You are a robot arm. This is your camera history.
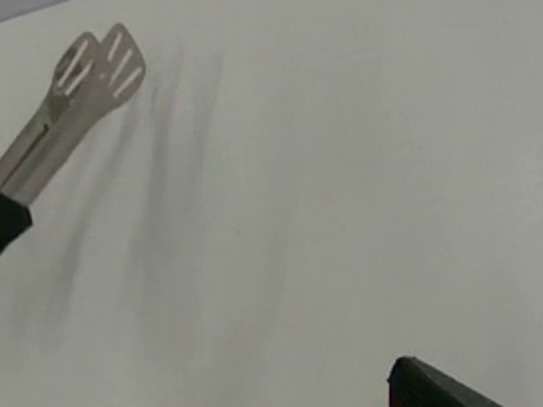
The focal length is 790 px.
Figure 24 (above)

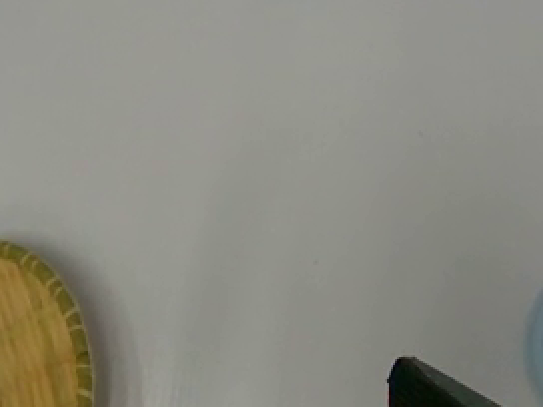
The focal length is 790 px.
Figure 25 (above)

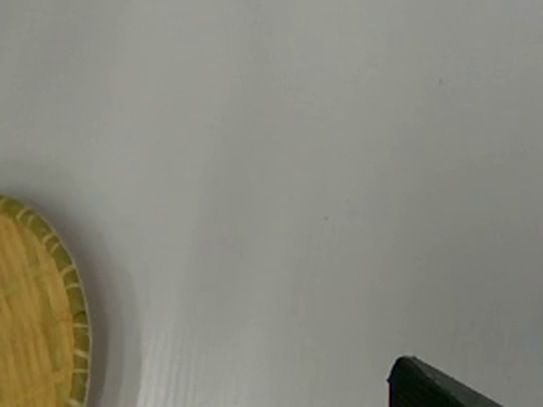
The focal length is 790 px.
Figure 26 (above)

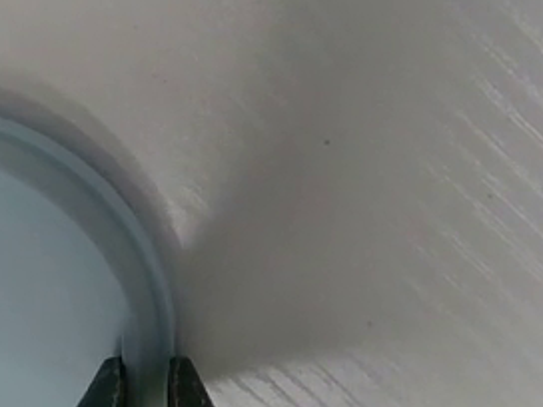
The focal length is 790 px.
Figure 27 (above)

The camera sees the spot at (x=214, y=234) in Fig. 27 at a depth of 5.2 inches.
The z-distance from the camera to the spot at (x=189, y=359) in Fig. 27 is 5.6 inches.
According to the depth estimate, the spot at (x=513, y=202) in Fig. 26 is 12.0 inches from the camera.
